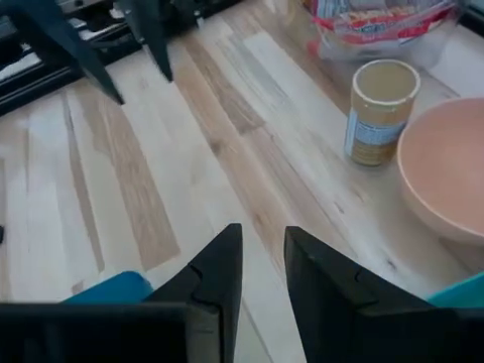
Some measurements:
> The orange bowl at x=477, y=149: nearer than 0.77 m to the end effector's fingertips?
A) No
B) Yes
B
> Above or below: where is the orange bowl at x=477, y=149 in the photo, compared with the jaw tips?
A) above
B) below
A
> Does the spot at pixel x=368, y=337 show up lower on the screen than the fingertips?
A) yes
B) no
A
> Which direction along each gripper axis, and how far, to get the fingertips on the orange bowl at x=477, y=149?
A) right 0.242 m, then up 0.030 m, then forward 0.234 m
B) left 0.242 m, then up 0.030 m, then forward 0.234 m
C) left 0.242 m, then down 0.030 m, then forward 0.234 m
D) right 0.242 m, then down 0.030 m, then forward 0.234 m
D
